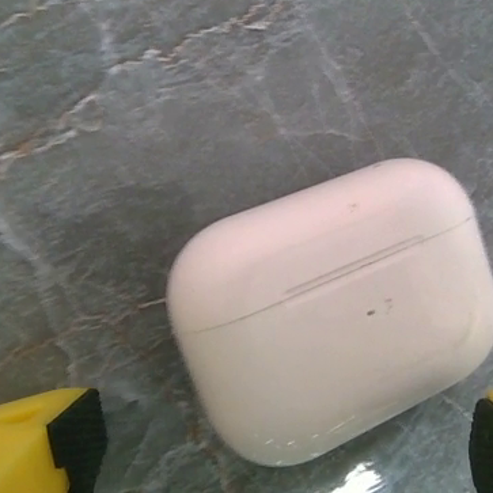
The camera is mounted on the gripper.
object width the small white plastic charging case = 5.7 centimetres
